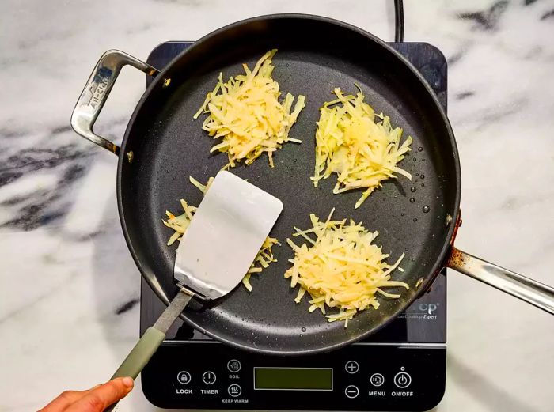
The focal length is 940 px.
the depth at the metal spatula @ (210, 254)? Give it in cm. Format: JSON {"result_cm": 83.3}
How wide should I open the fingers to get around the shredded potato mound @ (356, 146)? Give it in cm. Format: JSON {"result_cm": 9.4}
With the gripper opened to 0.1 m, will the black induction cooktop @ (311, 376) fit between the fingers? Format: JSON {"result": false}
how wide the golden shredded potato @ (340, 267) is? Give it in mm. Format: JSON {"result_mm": 110}
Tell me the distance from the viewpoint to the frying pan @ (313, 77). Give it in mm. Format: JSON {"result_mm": 867}
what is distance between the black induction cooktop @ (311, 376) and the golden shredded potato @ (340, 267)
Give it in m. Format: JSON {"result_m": 0.113}
